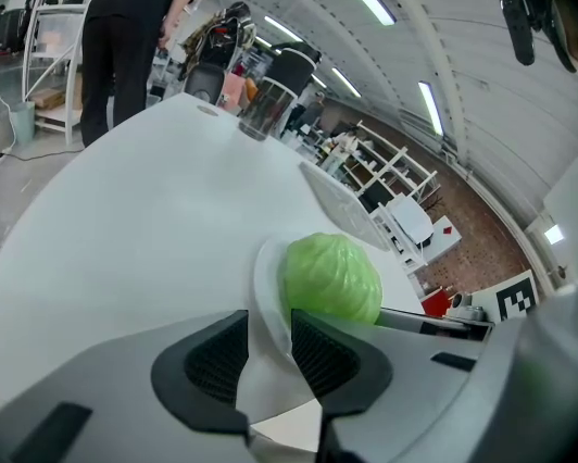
> Estimate how far from the lens the cabbage at <330, 279> is.
11.2 centimetres
> Depth check: which is nearer the camera, the spot at <339, 114> or the spot at <313, 197>?
the spot at <313, 197>
> Next, the distance between the spot at <180, 258> and the cabbage at <330, 279>.
10.6 centimetres
> Work out how far the spot at <281, 154> is from the camera's viewpoint.
41.3 centimetres
